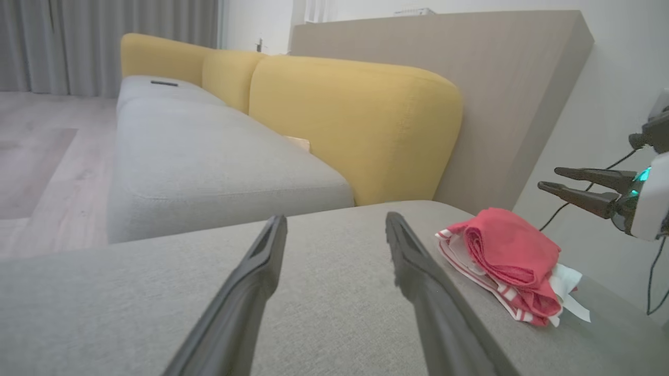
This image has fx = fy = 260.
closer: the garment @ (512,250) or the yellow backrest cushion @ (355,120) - the garment
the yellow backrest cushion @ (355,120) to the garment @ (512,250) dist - 58 centimeters
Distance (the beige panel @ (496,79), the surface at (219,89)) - 181 centimeters
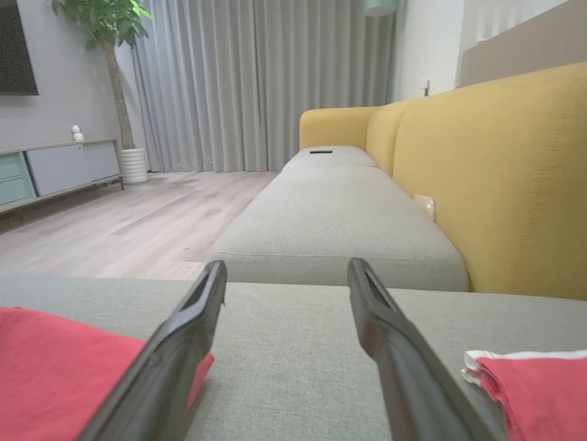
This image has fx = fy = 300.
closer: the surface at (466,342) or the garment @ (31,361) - the garment @ (31,361)
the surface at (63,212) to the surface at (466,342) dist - 280 centimeters
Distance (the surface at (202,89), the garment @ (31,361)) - 398 centimeters
